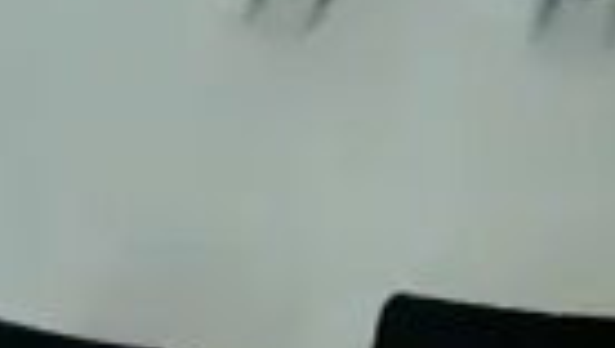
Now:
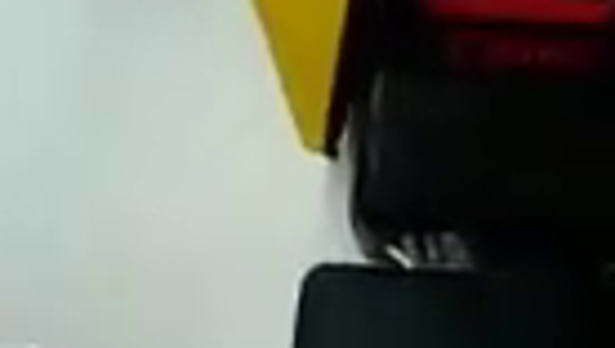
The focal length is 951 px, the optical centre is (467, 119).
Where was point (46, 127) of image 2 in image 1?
[186, 147]
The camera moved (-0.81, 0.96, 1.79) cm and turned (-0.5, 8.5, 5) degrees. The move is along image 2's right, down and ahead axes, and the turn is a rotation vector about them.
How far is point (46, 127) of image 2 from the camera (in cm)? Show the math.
Match in image 1: (186, 147)
Lens distortion: too large to triangulate
Depth by eye: about 17.7 cm
